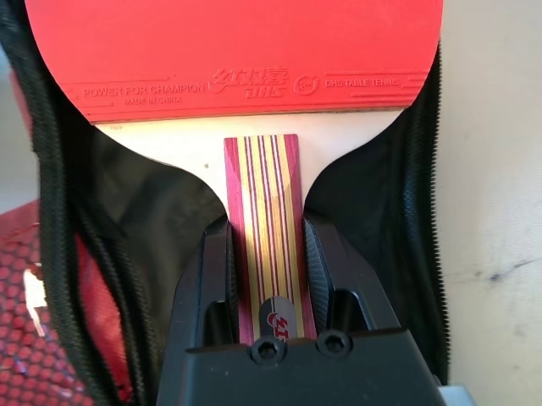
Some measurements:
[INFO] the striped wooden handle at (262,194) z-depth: 11.5 cm
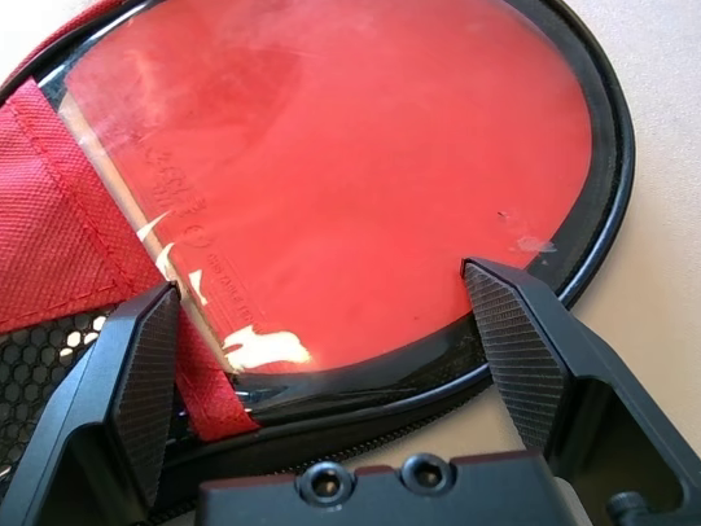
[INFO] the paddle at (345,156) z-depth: 14.5 cm
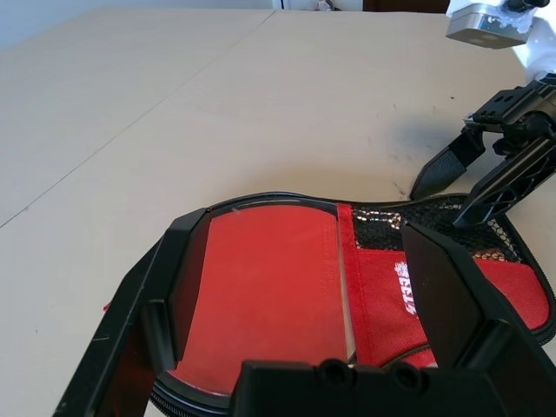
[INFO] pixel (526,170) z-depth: 22.6 cm
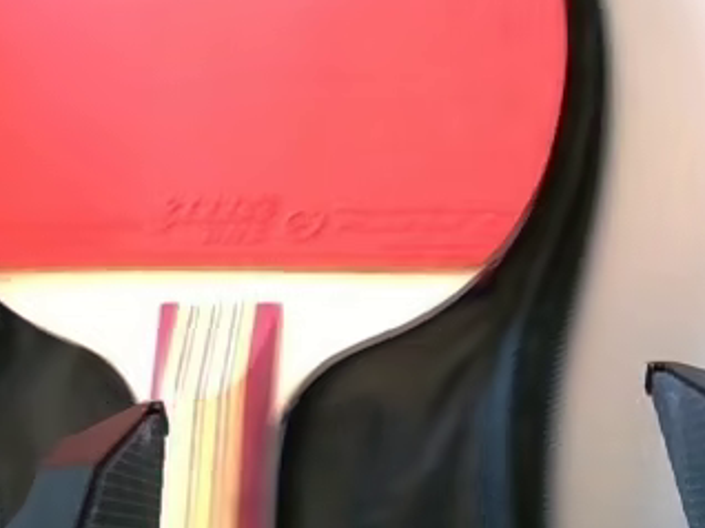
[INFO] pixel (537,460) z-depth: 18.5 cm
